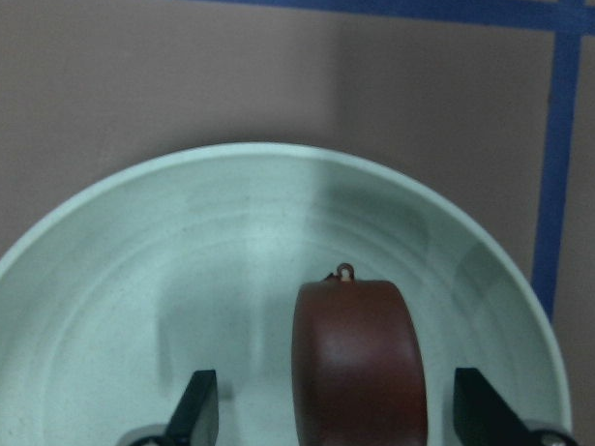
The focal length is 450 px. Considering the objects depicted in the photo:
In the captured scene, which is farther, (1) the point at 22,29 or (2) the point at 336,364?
(1) the point at 22,29

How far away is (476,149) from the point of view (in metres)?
0.16

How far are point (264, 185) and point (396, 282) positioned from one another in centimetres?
5.8

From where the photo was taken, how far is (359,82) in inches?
6.10

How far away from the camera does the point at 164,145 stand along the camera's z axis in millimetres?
153

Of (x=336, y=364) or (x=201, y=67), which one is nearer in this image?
(x=336, y=364)

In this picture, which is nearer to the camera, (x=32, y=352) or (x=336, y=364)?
(x=336, y=364)

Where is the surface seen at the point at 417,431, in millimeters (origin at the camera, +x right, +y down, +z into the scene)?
(33, 57, 123)

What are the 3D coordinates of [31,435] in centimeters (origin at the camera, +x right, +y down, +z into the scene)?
(-8.9, 7.1, 14.9)

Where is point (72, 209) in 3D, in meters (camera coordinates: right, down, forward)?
(-0.064, -0.004, 0.127)

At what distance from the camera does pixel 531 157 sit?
0.16 meters

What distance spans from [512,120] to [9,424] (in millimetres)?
200

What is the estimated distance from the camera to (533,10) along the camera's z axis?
156mm

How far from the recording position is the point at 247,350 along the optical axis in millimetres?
159

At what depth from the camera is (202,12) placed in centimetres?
14.9

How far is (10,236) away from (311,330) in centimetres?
10.9

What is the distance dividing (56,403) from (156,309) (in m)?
0.05

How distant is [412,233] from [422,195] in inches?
0.68

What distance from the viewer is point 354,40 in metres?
0.15

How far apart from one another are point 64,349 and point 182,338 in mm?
38

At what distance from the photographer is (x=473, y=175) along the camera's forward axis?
0.527 ft
